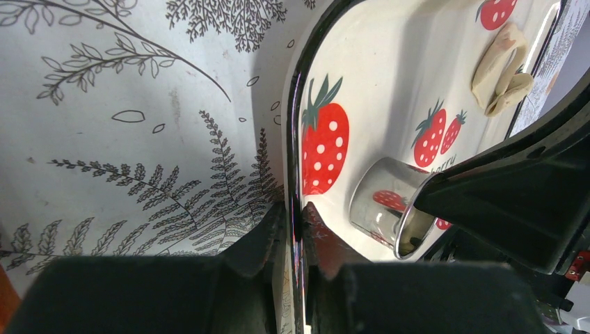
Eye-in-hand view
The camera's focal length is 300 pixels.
Give the 3D distance separating the spot at pixel <208, 241> and the spot at pixel <172, 25>.
(A) 84 millimetres
(B) 40 millimetres
A
What's the depth to the spot at pixel <336, 149>?
(A) 107 millimetres
(B) 229 millimetres
(C) 335 millimetres
(D) 156 millimetres
D
Can you tell how far the spot at pixel <51, 277> is from the camera?
33 millimetres
am i right that the spot at pixel <172, 25> is further from camera than the spot at pixel <554, 181>
(A) No
(B) Yes
A
distance camera the spot at pixel <335, 177>
(A) 102 millimetres
(B) 167 millimetres
B
